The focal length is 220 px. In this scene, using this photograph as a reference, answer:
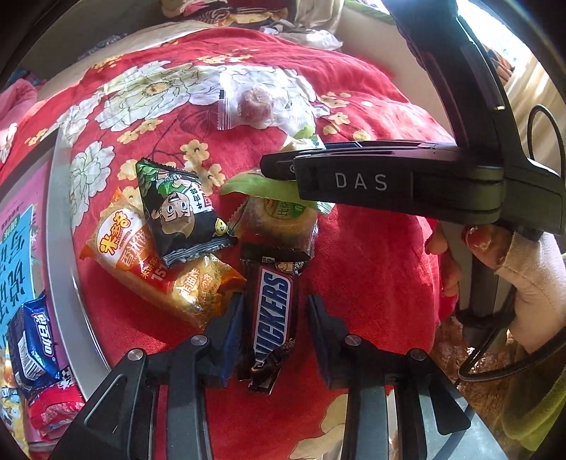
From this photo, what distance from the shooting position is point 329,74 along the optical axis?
0.224 metres

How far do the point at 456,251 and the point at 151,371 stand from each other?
146mm

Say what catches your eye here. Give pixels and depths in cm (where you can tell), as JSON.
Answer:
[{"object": "grey metal tray", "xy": [64, 248]}, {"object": "reddish-brown sweet", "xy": [255, 104], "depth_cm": 15.1}, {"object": "green label", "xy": [285, 210], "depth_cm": 12.0}, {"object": "blue Oreo packet", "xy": [34, 340]}]

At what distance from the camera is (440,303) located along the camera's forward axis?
0.143m

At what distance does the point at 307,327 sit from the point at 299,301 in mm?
15

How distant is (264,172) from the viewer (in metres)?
0.136

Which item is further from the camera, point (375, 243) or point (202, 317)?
point (375, 243)

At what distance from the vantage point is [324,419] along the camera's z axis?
0.089 metres

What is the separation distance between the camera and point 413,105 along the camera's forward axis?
25.1cm

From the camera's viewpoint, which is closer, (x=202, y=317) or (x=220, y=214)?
(x=202, y=317)

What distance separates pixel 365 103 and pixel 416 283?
22.0 cm

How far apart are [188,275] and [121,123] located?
0.201 m

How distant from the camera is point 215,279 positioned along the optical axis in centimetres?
10.5

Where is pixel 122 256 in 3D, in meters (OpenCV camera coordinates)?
(-0.079, 0.007, 0.090)

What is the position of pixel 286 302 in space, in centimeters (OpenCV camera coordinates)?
(0.4, 2.9, 10.4)

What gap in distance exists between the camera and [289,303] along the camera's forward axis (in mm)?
104

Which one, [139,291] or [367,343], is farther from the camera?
[139,291]

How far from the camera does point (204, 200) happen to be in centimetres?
10.8
